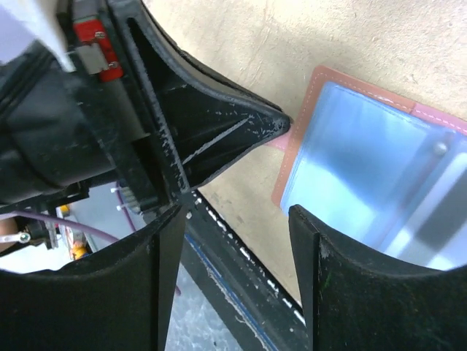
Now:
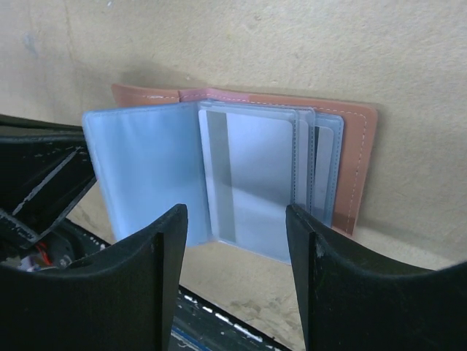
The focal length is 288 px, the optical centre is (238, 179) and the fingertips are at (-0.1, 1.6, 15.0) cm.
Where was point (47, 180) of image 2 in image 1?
[216, 140]
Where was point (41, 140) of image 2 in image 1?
[231, 101]
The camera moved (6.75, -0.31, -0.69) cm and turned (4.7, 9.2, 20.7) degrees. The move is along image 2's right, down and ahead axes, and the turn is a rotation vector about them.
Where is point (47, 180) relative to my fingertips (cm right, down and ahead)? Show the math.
In image 1: (216, 140)
Lens distortion: small
Corrected for the turn = (216, 140) rotated by (-4.7, -9.2, -20.7) degrees = (161, 182)
Shift in x = 161 - 47 = 114 px
Pixels from centre = 161 - 238 = -77 px
Depth = (focal length * move right - pixels from centre * move ahead) / shift = (288 * 6.75 - (-77) * (-0.69)) / 114 = (1944 - 53.13) / 114 = 1890.87 / 114 = 16.6 cm
Right of the camera: about -11.2 cm
Down from the camera: about 0.1 cm
Offset = (right, down, depth) - fingertips = (-11.2, 0.1, 16.6) - (-0.1, 1.6, 15.0) = (-11.1, -1.5, 1.6) cm
Would closing now pinch that exact spot? no
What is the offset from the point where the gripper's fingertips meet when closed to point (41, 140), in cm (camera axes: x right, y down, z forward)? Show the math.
In image 1: (231, 101)
Lens distortion: small
Corrected for the turn = (231, 101) rotated by (-4.7, -9.2, -20.7) degrees = (162, 140)
Shift in x = 162 - 41 = 121 px
Pixels from centre = 162 - 238 = -76 px
Depth = (focal length * move right - pixels from centre * move ahead) / shift = (288 * 6.75 - (-76) * (-0.69)) / 121 = (1944 - 52.44) / 121 = 1891.56 / 121 = 15.6 cm
Right of the camera = (x - centre x) * depth / focal length = (41 - 238) * 15.6 / 288 = -10.7 cm
Down from the camera = (y - centre y) * depth / focal length = (140 - 179) * 15.6 / 288 = -2.1 cm
Offset = (right, down, depth) - fingertips = (-10.7, -2.1, 15.6) - (-0.1, 1.6, 15.0) = (-10.6, -3.7, 0.6) cm
Would closing now pinch that exact spot? no
